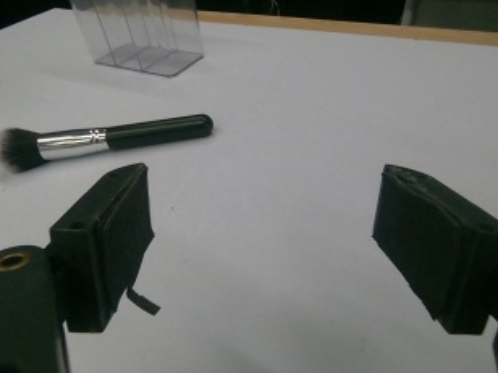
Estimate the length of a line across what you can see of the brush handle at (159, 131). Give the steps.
Real size ~ 8.1 cm
Opposite edges: (105, 139), (212, 124)
Apparent size = sqrt((212 - 105)**2 + (139 - 124)**2) = 108 px
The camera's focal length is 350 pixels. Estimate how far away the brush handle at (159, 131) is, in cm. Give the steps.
Distance = focal length * real size / apparent size = 350 * 8.1 / 108 = 26.2 cm
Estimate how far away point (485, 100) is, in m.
0.263
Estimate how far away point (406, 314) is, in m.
0.152
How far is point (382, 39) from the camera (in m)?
0.367
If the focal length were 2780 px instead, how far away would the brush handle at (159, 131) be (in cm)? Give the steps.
Distance = focal length * real size / apparent size = 2780 * 8.1 / 108 = 208.5 cm
